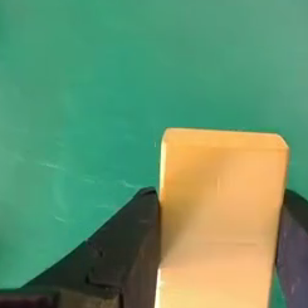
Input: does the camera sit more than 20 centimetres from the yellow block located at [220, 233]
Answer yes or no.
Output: No.
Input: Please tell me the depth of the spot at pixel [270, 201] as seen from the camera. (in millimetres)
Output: 91 millimetres.
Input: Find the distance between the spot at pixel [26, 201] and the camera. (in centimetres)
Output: 25.5 centimetres.
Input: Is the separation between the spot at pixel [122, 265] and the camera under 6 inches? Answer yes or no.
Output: Yes.
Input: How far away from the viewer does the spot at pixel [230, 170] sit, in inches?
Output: 3.5 inches.
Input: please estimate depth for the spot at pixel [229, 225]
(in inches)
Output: 3.7 inches.
